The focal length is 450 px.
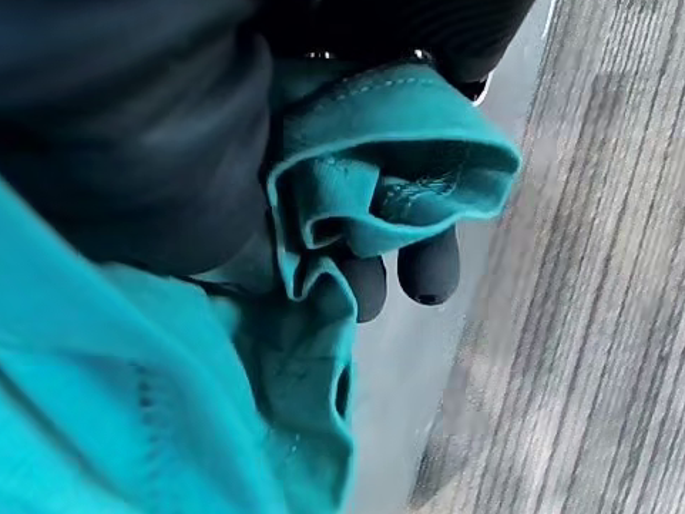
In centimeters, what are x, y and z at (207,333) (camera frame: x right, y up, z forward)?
(-2.6, -1.5, 8.5)

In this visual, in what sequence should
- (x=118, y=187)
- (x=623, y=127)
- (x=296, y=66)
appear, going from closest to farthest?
(x=118, y=187), (x=296, y=66), (x=623, y=127)

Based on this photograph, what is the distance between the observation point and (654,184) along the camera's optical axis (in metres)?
0.29

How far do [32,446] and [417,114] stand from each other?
0.255 ft

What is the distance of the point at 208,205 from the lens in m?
0.07

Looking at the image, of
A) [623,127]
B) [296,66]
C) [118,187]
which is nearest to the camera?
[118,187]

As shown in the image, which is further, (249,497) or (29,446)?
(249,497)

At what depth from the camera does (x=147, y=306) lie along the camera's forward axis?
7.0 cm

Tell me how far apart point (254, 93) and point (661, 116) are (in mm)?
319

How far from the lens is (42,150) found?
4.9cm

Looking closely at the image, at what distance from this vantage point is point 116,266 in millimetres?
65

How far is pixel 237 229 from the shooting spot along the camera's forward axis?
0.07 meters

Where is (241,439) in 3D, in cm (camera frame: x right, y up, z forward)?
(-1.9, -3.4, 8.1)

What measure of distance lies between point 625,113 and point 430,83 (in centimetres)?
28.6

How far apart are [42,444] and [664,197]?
33.5 cm

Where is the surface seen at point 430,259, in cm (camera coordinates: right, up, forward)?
(1.9, -0.1, 9.9)

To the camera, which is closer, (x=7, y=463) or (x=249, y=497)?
(x=7, y=463)

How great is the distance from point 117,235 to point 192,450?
4.0cm

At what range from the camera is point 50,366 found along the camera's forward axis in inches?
2.40

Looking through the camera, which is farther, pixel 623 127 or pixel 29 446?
pixel 623 127

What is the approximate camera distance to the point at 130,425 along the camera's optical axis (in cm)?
6.9

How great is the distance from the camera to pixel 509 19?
0.08 meters
